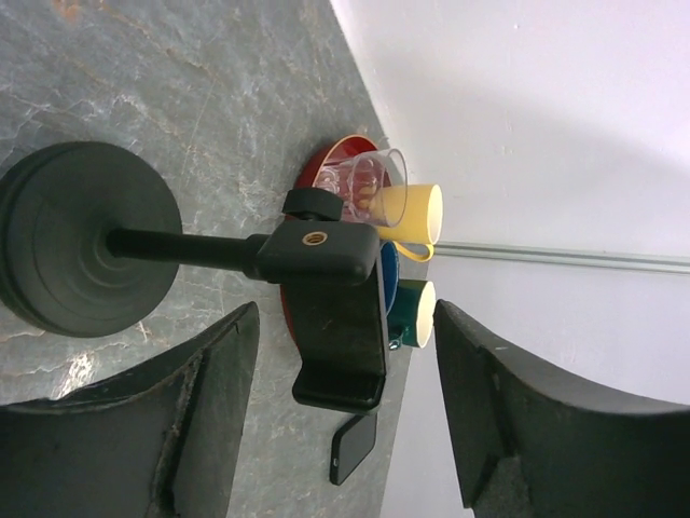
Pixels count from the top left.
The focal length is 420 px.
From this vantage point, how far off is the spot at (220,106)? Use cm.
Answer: 33.4 cm
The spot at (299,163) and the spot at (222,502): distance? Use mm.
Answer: 378 mm
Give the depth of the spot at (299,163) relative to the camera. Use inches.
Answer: 17.6 in
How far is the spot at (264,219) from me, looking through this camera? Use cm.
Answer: 39.9 cm
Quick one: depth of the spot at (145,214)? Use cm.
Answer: 25.9 cm
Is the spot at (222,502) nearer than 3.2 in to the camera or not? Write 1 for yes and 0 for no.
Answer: 0
